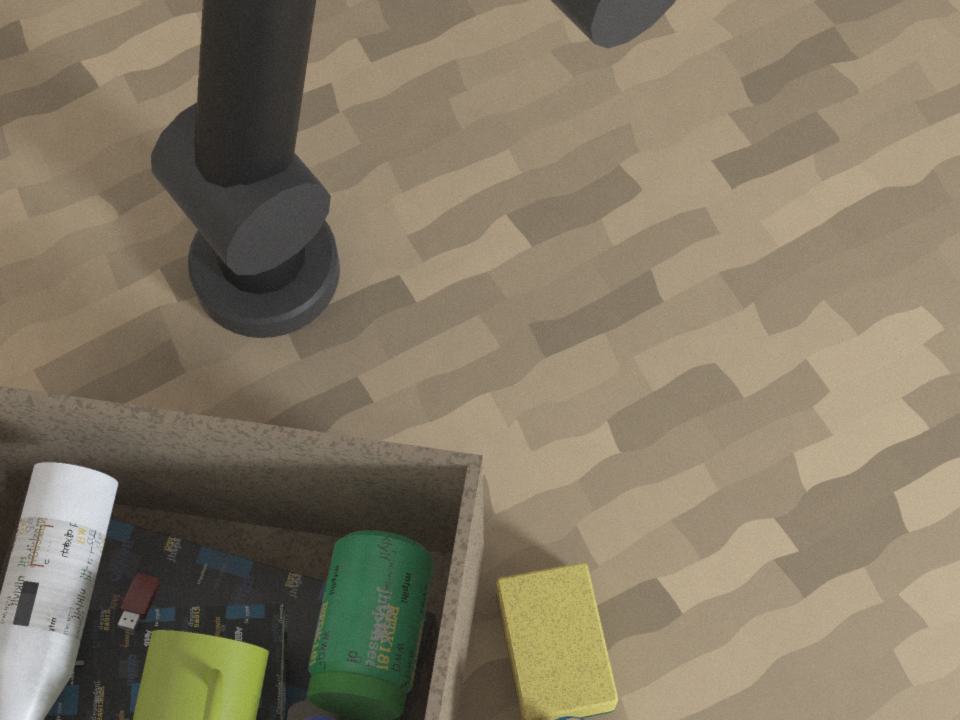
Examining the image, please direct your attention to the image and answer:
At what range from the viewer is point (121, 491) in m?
1.196

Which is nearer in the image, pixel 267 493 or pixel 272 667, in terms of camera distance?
pixel 272 667

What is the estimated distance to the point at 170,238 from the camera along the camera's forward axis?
1.340m

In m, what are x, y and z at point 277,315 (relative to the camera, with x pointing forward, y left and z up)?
(1.268, 0.176, 0.039)

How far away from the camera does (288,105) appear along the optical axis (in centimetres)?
107.2

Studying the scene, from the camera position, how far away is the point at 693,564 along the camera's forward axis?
1209mm

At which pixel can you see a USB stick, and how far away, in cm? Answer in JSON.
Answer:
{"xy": [138, 601], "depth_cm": 105.2}

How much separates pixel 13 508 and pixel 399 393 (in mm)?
336

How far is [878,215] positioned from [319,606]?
624 mm

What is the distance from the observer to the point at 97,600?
114.3cm

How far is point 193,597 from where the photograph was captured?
114.3 centimetres

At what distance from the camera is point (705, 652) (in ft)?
3.868

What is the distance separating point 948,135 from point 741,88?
0.199 metres

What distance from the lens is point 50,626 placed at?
991mm

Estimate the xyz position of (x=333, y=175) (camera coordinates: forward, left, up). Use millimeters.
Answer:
(1367, 137, 172)

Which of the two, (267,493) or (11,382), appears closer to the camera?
(267,493)

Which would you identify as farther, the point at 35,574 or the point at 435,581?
the point at 435,581

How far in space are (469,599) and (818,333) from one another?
41.7cm
